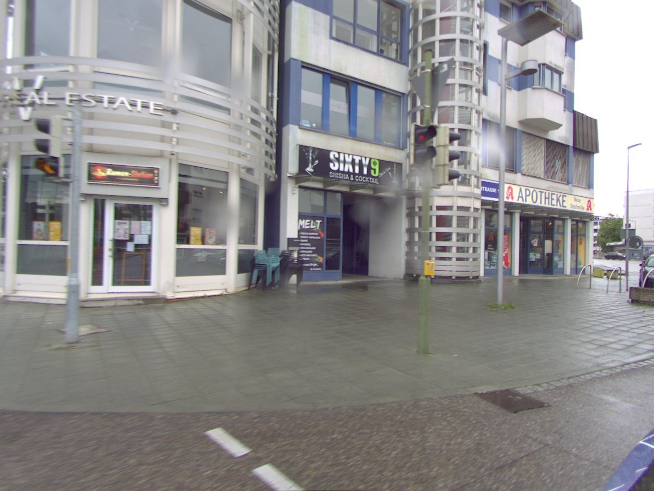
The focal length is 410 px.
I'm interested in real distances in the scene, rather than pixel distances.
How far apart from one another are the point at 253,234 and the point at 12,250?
6.32 meters

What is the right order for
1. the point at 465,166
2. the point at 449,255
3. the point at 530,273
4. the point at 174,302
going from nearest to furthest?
1. the point at 174,302
2. the point at 449,255
3. the point at 465,166
4. the point at 530,273

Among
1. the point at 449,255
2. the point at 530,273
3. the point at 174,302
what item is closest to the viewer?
the point at 174,302

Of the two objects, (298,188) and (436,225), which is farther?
(436,225)

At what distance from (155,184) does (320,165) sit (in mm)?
5626

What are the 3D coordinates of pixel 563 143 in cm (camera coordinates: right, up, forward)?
(1293, 537, 2212)

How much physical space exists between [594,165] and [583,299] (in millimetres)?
16587

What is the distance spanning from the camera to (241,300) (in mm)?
9673

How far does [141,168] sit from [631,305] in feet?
40.0

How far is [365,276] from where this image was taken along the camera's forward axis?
16.0 meters

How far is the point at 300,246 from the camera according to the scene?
13.4 metres

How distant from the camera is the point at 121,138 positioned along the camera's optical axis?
8.76 m

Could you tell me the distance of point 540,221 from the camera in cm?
2633

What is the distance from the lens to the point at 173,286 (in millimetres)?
9647

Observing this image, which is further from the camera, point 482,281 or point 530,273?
point 530,273

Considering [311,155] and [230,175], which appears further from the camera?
[311,155]

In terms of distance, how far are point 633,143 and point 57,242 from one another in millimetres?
31505

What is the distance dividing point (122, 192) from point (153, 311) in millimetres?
2698

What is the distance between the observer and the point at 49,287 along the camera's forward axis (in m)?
9.14

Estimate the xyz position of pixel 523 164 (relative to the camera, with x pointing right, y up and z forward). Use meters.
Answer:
(9.67, 3.83, 19.97)

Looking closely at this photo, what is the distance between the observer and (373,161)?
14558mm

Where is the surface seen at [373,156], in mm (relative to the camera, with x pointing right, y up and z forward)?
(1668, 3087, 14559)

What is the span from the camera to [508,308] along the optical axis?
9.34m
